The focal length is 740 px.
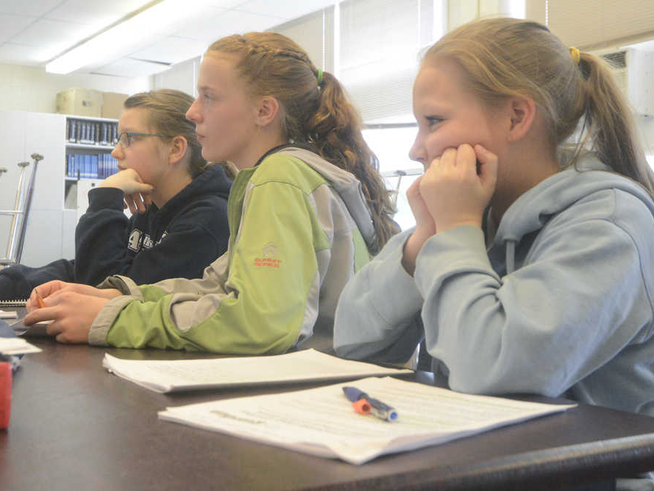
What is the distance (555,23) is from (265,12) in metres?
2.60

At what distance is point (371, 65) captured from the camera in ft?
18.3

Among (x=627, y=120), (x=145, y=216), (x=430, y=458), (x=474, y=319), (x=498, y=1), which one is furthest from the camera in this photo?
(x=498, y=1)

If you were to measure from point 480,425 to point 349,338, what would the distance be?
46 cm

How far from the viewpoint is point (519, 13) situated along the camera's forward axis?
4.47m

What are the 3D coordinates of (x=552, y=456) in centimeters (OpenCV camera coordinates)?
(15, 14, 48)

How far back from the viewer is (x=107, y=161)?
7428 mm

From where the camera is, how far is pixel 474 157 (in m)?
0.92

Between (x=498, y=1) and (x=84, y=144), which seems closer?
(x=498, y=1)

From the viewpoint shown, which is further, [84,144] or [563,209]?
[84,144]

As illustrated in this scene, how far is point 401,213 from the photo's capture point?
5455 mm

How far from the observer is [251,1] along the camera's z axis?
18.5 feet

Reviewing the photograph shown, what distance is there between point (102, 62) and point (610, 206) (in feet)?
24.4

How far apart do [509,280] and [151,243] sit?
4.03ft

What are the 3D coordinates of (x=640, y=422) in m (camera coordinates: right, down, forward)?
(0.24, 0.14, 0.57)

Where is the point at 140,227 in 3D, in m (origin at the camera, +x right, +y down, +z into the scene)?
(-0.49, -0.05, 1.94)

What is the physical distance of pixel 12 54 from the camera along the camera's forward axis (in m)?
7.27

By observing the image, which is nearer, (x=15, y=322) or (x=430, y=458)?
(x=430, y=458)

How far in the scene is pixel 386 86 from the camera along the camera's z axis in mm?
5475

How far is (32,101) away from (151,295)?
23.6 ft

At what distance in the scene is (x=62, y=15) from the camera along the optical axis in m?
6.10

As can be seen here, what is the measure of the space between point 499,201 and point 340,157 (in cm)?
55

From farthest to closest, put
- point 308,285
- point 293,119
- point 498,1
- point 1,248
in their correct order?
point 1,248, point 498,1, point 293,119, point 308,285
